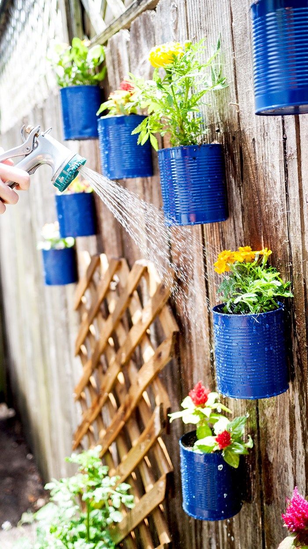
Give your best guess for how wide the blue tin can planter near (251, 354) is. Reply in plain English. 0.11 m wide.
What is the longest dimension of the yellow marigold flower near (165, 53)? Reply in plain English. 0.06 m or so.
Need depth of the yellow marigold flower near (165, 53) from the camera. Reply in plain English. The depth is 1.34 m.
